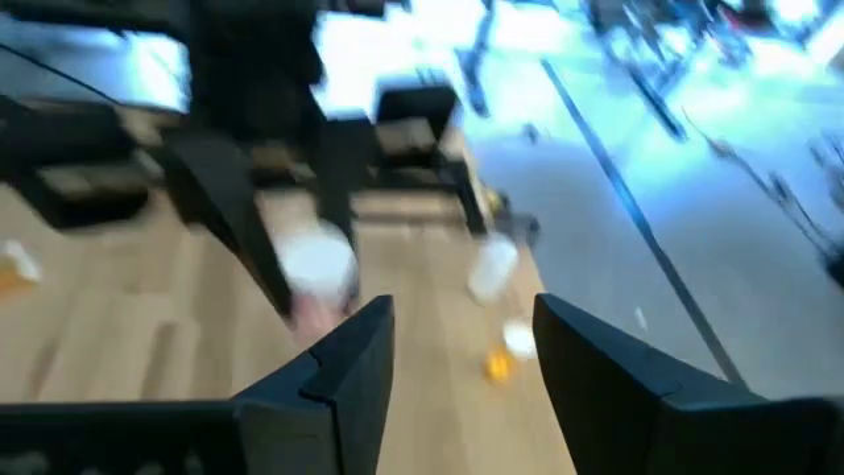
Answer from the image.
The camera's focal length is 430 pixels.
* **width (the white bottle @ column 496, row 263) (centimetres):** 3
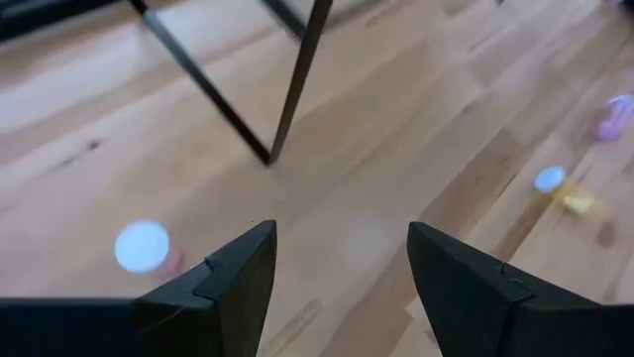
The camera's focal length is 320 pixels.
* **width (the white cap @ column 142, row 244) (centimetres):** 3
